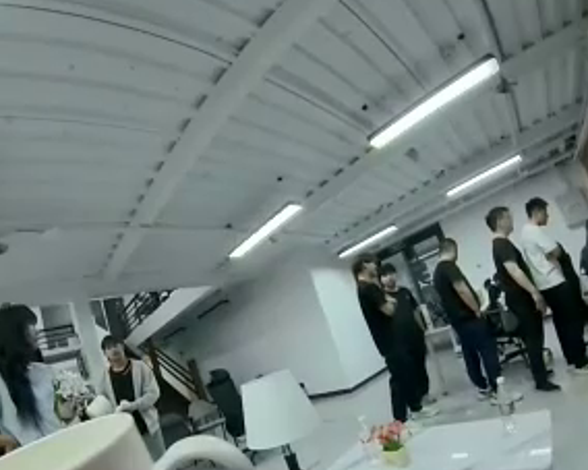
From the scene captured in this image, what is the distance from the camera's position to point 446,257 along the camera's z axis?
3.062 m

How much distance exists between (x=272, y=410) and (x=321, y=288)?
4.924 m

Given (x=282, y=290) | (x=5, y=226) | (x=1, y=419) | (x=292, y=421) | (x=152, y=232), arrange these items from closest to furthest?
1. (x=292, y=421)
2. (x=1, y=419)
3. (x=5, y=226)
4. (x=152, y=232)
5. (x=282, y=290)

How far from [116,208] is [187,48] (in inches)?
69.94

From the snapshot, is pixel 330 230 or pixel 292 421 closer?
pixel 292 421

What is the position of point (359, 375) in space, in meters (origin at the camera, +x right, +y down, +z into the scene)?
(1.277, 2.552, 5.376)

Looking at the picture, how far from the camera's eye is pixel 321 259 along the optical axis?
5926mm

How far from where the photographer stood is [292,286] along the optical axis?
5.577 m

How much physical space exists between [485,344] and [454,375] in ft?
5.152

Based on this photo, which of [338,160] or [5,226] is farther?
[338,160]

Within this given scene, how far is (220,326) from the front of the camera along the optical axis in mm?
6128

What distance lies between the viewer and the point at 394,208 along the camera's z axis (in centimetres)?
576.1

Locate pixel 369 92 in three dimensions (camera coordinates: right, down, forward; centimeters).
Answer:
(68.8, -131.8, 291.3)

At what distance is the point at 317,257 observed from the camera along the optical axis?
588.0 centimetres

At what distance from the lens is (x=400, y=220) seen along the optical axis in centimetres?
602.9

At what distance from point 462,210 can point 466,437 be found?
573.2 centimetres

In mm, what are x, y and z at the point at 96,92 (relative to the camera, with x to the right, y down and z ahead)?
(-1224, -1001, 1834)

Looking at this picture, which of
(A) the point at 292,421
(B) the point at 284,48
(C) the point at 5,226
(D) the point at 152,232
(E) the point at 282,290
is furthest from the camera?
(E) the point at 282,290

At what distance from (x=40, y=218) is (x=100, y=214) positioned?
0.593m

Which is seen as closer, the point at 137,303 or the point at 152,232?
the point at 152,232

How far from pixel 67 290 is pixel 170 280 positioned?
1.620m

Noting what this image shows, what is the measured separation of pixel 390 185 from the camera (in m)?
5.016

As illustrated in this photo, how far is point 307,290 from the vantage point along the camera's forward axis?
17.846ft
